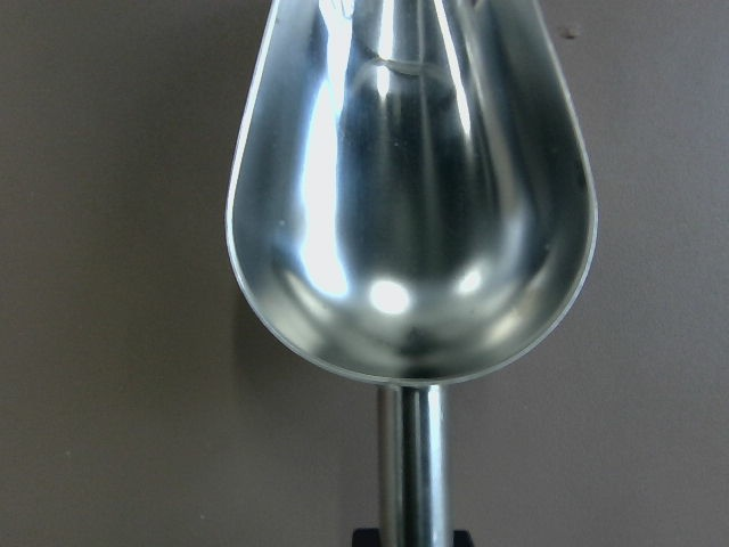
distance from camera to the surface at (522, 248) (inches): 6.1
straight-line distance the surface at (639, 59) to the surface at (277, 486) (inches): 8.3
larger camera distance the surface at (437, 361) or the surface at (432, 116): surface at (432, 116)
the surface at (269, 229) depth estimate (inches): 5.9
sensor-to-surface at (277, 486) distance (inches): 7.8
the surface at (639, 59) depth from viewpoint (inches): 7.8
